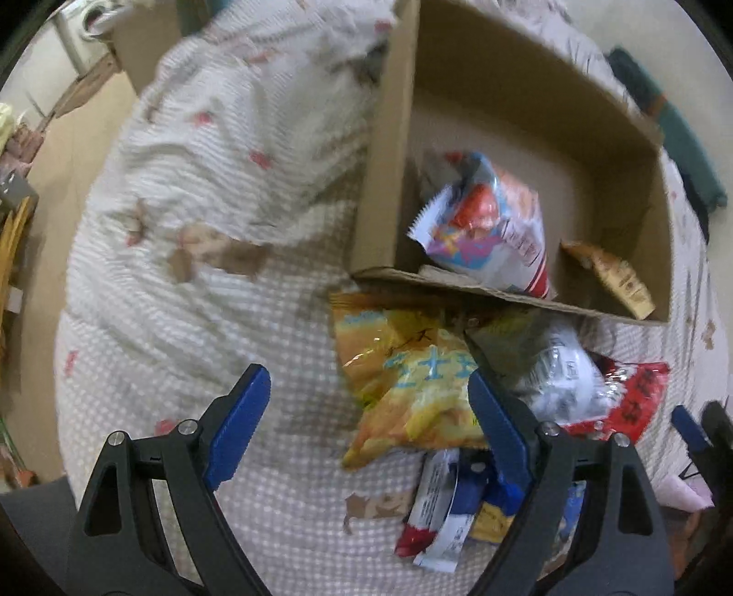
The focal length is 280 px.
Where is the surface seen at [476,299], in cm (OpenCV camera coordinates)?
(7.4, 0.4, 18.4)

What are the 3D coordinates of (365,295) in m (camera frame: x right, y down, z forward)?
(-0.001, 0.001, 0.175)

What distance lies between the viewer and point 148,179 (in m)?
0.180

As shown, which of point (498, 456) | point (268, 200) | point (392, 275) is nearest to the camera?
point (498, 456)

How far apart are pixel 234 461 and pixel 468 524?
0.489ft

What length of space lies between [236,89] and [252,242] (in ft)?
0.618

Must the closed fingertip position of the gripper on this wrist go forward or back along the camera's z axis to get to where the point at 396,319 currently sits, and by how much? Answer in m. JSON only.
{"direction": "forward", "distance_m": 0.030}

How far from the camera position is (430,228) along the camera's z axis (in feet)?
0.408

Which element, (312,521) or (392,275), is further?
(312,521)

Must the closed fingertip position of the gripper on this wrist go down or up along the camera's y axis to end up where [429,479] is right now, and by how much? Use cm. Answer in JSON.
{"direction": "down", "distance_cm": 8.7}

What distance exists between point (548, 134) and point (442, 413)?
0.911 ft

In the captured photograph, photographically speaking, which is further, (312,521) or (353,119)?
(353,119)

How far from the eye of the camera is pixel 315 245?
0.580ft

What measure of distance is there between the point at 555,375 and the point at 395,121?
0.471ft

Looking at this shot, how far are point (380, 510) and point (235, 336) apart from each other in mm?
146

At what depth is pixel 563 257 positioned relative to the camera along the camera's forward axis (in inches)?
8.74

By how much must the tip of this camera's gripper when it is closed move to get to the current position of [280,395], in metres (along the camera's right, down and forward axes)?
(-0.049, 0.022, 0.015)

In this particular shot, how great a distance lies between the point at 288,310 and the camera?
0.158 m

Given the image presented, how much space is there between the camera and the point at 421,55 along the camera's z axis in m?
0.154

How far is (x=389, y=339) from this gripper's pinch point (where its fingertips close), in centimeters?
2.6

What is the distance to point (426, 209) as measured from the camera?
133 millimetres

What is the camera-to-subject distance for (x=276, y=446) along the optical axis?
0.482 ft

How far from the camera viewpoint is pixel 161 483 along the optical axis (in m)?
0.114

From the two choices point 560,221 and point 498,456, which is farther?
point 560,221

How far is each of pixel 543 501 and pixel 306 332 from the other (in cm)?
14.1

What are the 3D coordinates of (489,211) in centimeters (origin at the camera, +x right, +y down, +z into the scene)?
(5.9, -4.0, 12.4)

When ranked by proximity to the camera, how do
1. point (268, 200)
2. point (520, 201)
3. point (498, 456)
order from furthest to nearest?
point (268, 200) > point (520, 201) > point (498, 456)
